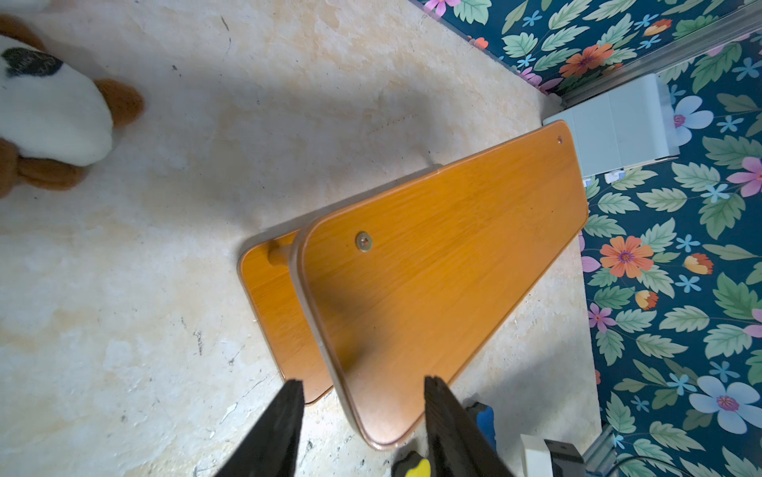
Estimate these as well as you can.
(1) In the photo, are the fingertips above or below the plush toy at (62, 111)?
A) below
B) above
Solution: A) below
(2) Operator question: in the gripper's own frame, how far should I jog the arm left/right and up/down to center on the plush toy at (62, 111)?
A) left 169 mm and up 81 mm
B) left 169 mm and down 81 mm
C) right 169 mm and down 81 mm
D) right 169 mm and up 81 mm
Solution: A) left 169 mm and up 81 mm
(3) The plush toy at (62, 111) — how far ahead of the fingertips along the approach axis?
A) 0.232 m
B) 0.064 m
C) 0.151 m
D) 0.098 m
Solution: D) 0.098 m
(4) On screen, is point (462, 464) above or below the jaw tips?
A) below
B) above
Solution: A) below
